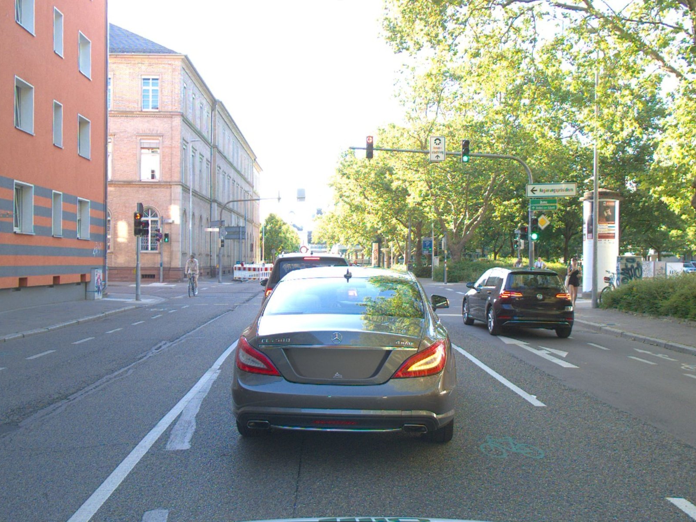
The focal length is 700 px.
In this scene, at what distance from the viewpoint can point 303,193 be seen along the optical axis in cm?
4790

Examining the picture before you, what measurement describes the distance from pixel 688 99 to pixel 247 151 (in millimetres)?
64389

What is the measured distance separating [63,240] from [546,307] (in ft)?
51.4

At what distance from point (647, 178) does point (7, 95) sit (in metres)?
16.9

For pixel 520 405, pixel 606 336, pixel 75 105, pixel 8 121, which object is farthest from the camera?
pixel 75 105

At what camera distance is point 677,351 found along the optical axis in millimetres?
13319

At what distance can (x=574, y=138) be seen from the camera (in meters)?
57.3

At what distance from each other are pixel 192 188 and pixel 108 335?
117 ft

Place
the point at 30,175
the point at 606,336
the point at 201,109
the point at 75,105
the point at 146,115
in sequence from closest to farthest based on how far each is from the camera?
the point at 606,336 < the point at 30,175 < the point at 75,105 < the point at 146,115 < the point at 201,109

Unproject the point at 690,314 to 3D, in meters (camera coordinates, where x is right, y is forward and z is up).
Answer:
(8.40, 17.34, -1.24)

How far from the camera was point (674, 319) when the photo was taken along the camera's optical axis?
1770cm

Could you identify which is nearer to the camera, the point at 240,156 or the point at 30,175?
the point at 30,175

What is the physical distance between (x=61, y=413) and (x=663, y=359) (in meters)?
9.43

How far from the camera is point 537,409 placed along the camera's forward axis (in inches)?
294

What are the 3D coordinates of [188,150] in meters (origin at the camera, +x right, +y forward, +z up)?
(-10.63, 46.65, 7.01)

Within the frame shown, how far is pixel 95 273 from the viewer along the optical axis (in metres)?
25.5

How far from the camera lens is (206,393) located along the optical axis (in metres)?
8.09

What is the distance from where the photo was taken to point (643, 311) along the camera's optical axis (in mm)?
19780

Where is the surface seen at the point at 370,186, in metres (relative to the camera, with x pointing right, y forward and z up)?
(2.27, 71.41, 7.19)

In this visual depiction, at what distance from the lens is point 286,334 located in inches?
204

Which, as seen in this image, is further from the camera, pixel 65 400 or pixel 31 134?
pixel 31 134

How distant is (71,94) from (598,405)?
20702 mm

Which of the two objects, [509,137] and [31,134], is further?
[509,137]
